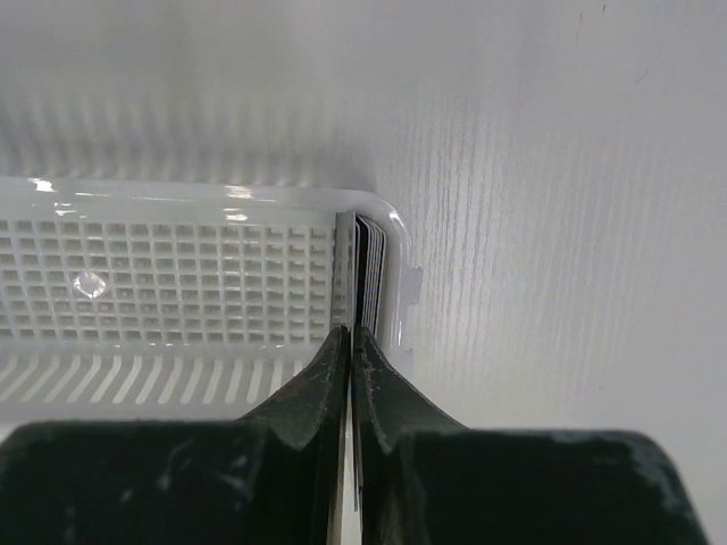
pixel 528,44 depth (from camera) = 17 cm
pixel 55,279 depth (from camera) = 20 cm
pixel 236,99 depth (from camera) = 18 cm
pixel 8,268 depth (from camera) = 19 cm
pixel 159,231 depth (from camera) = 19 cm
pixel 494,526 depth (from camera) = 3 cm
